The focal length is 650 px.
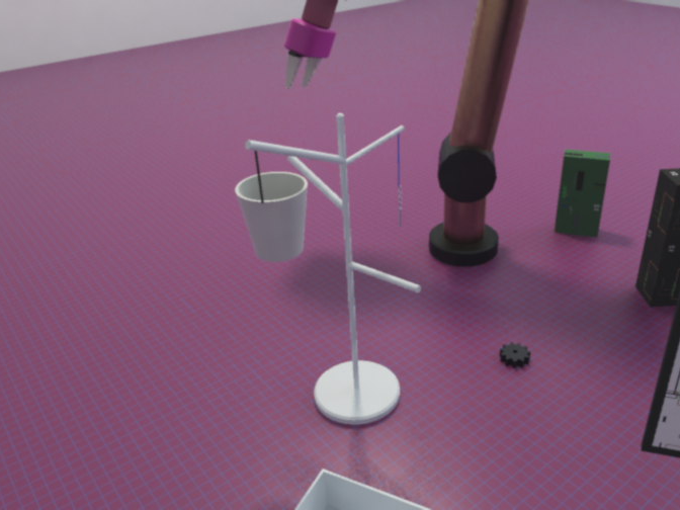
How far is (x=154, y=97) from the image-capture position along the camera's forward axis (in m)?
2.27

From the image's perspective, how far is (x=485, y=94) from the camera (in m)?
1.07

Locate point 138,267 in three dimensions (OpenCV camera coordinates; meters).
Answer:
(-0.393, 0.025, 1.286)

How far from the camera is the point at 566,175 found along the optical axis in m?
1.24

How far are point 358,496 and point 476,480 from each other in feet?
0.52

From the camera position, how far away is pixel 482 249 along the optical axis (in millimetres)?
1200

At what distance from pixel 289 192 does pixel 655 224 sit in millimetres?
639

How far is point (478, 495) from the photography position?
772 millimetres

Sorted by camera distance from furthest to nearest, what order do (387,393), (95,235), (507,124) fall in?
(507,124)
(95,235)
(387,393)

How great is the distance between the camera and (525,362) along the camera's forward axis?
96.6 centimetres

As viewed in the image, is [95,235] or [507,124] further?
[507,124]

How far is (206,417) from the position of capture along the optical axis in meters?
0.92

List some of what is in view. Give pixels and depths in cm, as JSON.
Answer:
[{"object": "box", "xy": [670, 234], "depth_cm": 99.6}, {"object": "cup", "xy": [274, 218], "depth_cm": 70.1}, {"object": "gear", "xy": [514, 355], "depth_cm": 96.5}]

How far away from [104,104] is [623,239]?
1730mm

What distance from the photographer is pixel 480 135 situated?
110.4cm

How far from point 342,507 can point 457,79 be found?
1833 millimetres

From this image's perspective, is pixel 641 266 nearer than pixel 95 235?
Yes

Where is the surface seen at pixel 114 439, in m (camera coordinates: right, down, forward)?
(-0.304, 0.250, 0.896)
